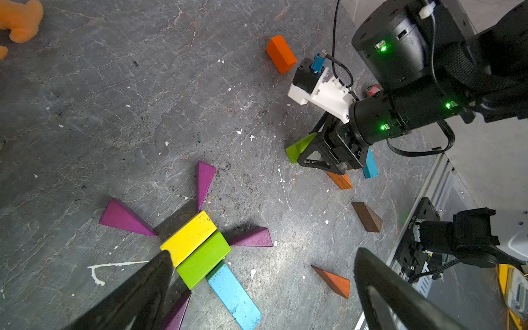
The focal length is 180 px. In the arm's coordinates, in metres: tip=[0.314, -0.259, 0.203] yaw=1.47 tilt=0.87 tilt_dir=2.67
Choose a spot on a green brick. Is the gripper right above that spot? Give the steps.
Green brick: pixel (203, 258)
Spot straight below the gripper: (214, 240)
Gap right in the picture ≈ -0.011 m
Gap up in the picture ≈ -0.018 m
Picture right, in the arm's axes = (cos(yaw), sin(yaw)) = (cos(1.47), sin(1.47)) = (0.101, 0.995)
Picture up, in the arm's axes = (-sin(yaw), cos(yaw)) = (-0.995, 0.101)
Move = gap right × picture right + gap up × picture up = -0.011 × (0.101, 0.995) + (-0.018) × (-0.995, 0.101) = (0.017, -0.013) m
New position = tip + move = (0.314, -0.259) + (0.017, -0.013) = (0.331, -0.272) m
Length of the move = √(0.017² + (-0.013)²) = 0.021 m
Lined up (within 0.02 m)? 0.021 ≥ 0.02, so no
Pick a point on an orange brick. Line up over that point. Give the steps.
Orange brick: pixel (280, 54)
Spot straight below the gripper: (214, 240)
Gap right in the picture ≈ 0.099 m
Gap up in the picture ≈ 0.310 m
Picture right, in the arm's axes = (cos(yaw), sin(yaw)) = (cos(1.47), sin(1.47)) = (0.101, 0.995)
Picture up, in the arm's axes = (-sin(yaw), cos(yaw)) = (-0.995, 0.101)
Move = gap right × picture right + gap up × picture up = 0.099 × (0.101, 0.995) + 0.310 × (-0.995, 0.101) = (-0.298, 0.130) m
New position = tip + move = (0.314, -0.259) + (-0.298, 0.130) = (0.016, -0.129) m
Length of the move = √((-0.298)² + 0.130²) = 0.325 m
Lined up before moving (within 0.02 m)? 0.325 ≥ 0.02, so no
